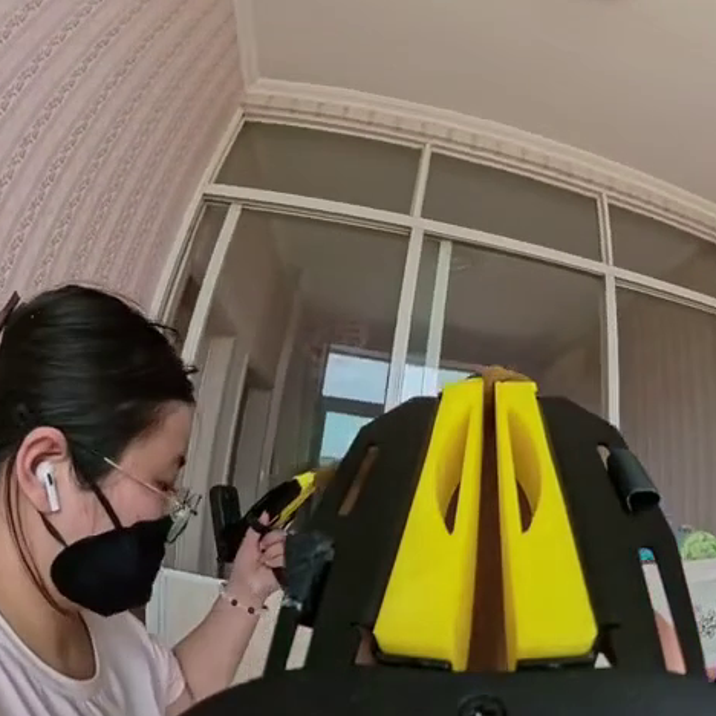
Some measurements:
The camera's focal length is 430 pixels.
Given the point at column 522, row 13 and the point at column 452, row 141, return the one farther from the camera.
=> the point at column 452, row 141
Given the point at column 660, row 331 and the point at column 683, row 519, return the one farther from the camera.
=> the point at column 660, row 331
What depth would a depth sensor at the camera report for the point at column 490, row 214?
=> approximately 2.16 m
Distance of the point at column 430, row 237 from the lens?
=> approximately 2.12 m
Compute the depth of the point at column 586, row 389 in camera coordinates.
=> approximately 1.98 m
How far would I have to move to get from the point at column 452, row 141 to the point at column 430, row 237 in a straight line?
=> approximately 0.61 m
